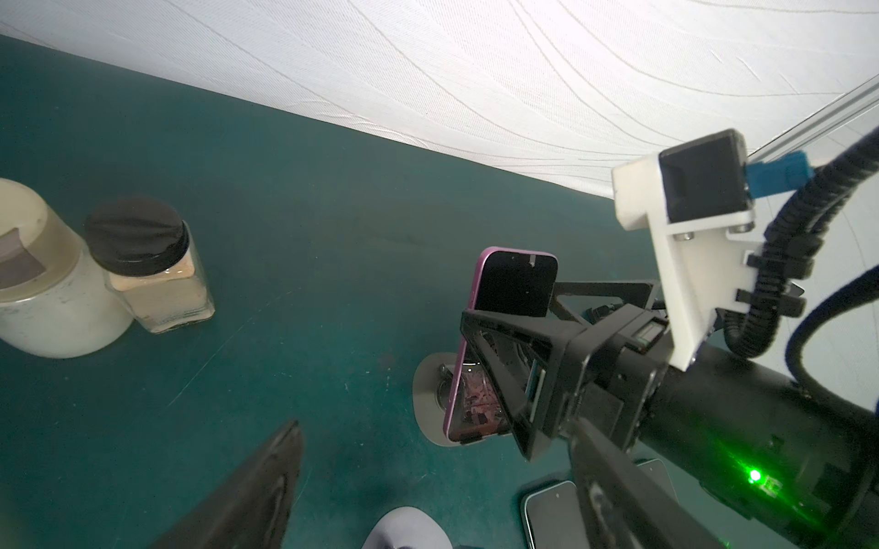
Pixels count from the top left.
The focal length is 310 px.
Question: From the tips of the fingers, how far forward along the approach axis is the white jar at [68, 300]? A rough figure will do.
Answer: about 9 centimeters

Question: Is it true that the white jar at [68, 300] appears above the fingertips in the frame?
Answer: yes

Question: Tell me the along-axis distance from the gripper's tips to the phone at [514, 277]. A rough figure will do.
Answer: about 13 centimeters

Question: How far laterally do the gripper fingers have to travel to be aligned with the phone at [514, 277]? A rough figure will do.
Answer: 6 centimeters right

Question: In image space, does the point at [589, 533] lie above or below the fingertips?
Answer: below

